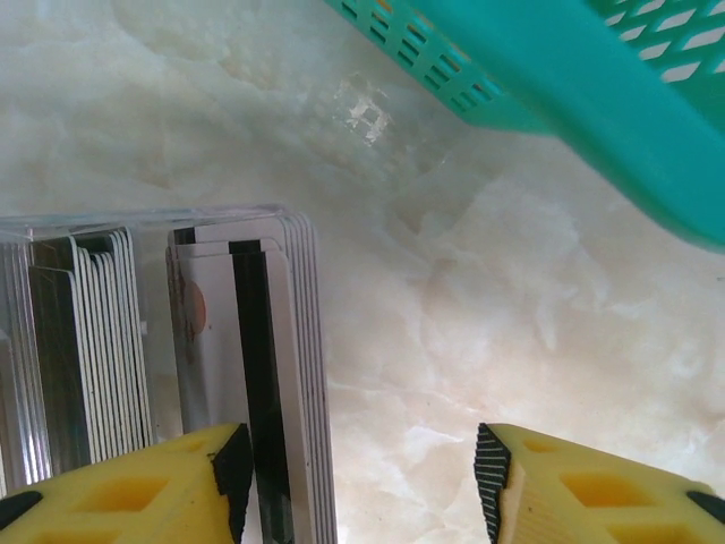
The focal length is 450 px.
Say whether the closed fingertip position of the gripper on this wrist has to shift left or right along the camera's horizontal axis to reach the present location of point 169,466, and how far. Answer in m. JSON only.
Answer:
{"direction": "left", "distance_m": 0.032}

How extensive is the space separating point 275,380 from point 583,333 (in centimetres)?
13.5

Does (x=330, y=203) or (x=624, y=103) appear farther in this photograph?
(x=330, y=203)

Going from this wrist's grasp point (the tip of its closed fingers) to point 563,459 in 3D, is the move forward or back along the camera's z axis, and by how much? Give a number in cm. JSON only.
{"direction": "back", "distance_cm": 2.1}

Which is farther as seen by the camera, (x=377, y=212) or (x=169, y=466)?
(x=377, y=212)

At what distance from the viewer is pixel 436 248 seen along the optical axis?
0.162 metres

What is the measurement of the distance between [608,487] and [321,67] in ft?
0.467

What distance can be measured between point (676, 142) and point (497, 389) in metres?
0.130

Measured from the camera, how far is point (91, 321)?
0.092 meters

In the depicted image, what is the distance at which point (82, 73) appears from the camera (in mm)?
141

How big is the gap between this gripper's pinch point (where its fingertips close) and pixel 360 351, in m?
0.068

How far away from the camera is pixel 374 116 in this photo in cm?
15.4

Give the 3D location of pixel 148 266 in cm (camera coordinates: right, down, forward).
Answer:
(-7.0, -0.3, 14.6)

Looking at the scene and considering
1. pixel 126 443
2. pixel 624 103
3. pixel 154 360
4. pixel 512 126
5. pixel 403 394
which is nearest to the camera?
pixel 624 103

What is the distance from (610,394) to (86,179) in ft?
0.680

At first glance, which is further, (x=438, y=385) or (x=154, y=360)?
(x=438, y=385)

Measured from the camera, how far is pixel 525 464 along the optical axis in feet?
0.232

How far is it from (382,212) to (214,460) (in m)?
0.104

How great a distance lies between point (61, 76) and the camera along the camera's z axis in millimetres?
140

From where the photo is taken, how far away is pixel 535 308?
0.554 feet

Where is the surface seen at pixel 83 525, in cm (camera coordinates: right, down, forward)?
(-3.7, 3.3, 5.8)

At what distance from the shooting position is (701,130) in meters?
0.055

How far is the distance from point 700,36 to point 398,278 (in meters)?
0.105

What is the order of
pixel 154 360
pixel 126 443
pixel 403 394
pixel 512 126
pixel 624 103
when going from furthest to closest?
pixel 403 394 → pixel 154 360 → pixel 512 126 → pixel 126 443 → pixel 624 103

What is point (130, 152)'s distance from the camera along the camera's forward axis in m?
0.145

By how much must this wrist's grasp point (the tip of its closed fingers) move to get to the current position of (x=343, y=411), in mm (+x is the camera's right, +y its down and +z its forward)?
(-8, 14, 69)

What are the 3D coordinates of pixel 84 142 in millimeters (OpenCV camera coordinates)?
(-90, -44, 142)
